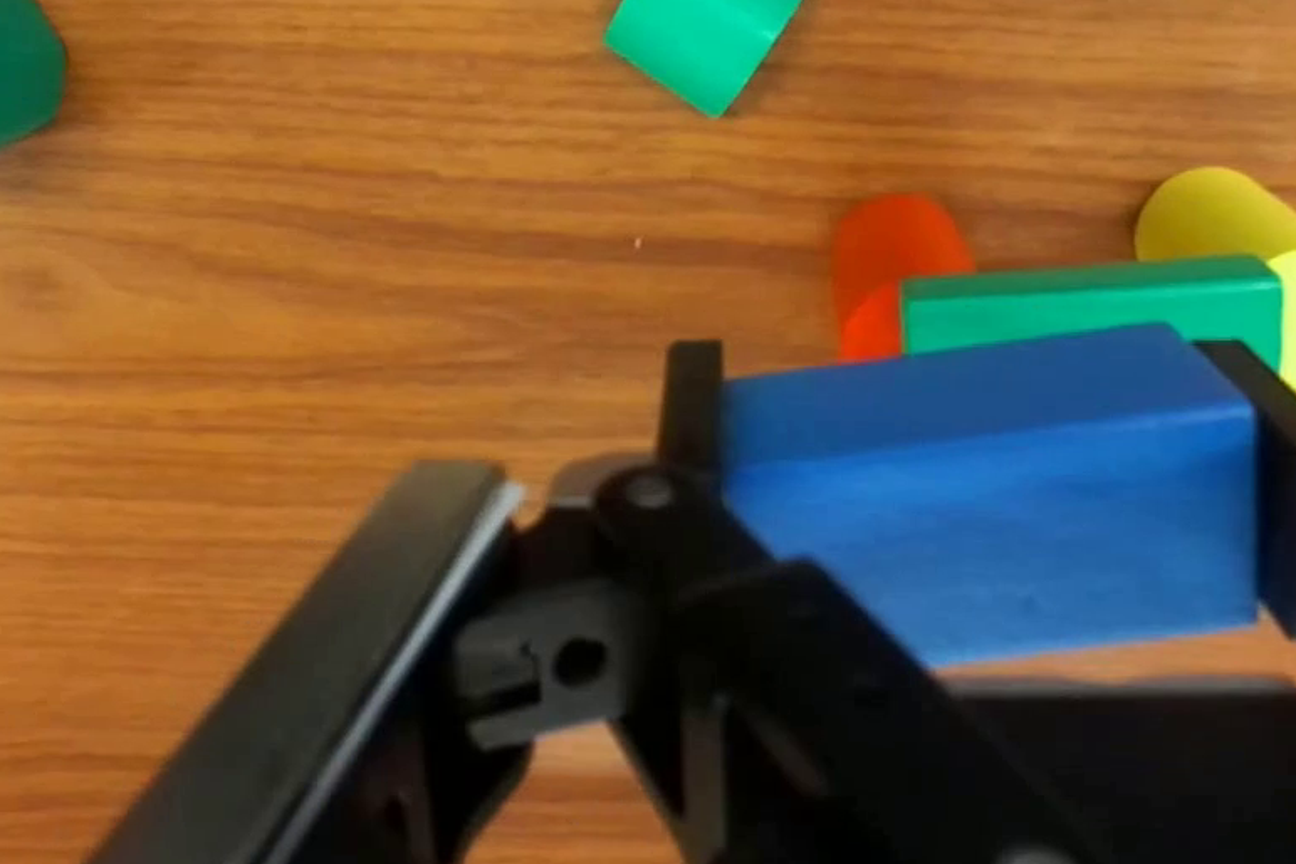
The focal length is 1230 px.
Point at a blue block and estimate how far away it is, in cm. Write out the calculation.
Position in the image: (996, 489)
Endpoints: (976, 347), (1016, 659)
Size in the image = sqrt((1016 - 976)**2 + (659 - 347)**2) = 315 px
Actual size ~ 3.7 cm
Distance from the camera = focal length * actual size / size in the image = 1230 * 3.7 / 315 = 14.4 cm
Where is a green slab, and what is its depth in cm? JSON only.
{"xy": [1095, 299], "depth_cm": 21.1}
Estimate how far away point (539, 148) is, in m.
0.281
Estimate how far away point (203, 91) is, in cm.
27.8
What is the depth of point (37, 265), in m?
0.291
